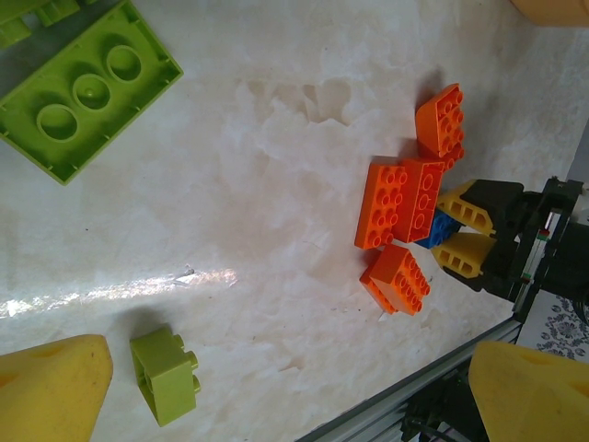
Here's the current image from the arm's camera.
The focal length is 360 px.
how far between the spot at (x=165, y=19) and the small green lego @ (x=166, y=376)
(Unit: centimeters) Return JSON. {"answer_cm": 15.5}
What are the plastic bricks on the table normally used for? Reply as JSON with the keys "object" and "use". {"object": "plastic bricks", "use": "snapping together to build toys and models"}
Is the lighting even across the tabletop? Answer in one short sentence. No, there is a bright streak of glare on the left side of the shiny tabletop.
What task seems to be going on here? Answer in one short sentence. Robot grippers seem to be picking up or sorting toy building bricks on a table.
